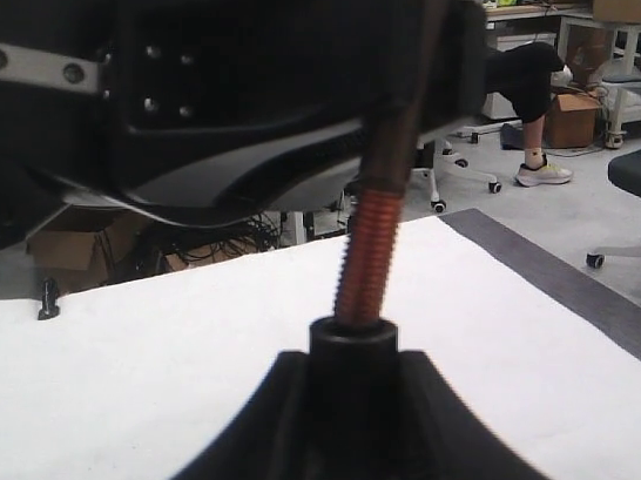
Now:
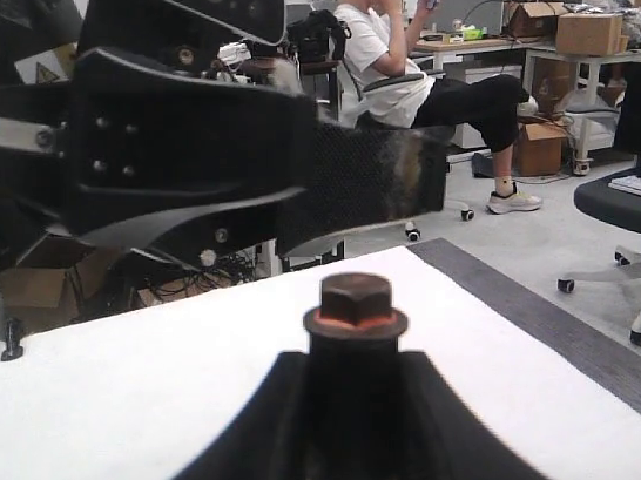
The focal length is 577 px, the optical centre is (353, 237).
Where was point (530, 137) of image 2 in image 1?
[562, 108]
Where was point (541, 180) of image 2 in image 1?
[572, 152]
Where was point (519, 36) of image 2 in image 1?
[554, 3]
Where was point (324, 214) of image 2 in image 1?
moved
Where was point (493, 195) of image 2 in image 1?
[522, 167]
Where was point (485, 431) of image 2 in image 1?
on the gripper
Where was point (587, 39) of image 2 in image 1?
[626, 6]
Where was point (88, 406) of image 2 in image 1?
[123, 366]
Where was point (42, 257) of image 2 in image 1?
[69, 223]
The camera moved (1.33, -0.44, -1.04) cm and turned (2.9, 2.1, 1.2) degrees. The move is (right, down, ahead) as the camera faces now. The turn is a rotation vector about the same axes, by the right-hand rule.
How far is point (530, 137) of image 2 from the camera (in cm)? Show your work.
Match in image 1: (562, 108)
Lens distortion: small
Without the rotation = (562, 108) rotated by (-2.9, -2.1, -1.2) degrees = (534, 136)
Shift in x = 534 - 530 = 4 px, too small to triangulate
Depth ≈ 294.1 cm
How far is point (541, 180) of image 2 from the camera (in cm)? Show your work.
Match in image 1: (572, 152)
Lens distortion: small
Without the rotation = (572, 152) rotated by (-2.9, -2.1, -1.2) degrees = (545, 178)
Shift in x = 545 - 541 = 4 px, too small to triangulate
Depth ≈ 307.6 cm
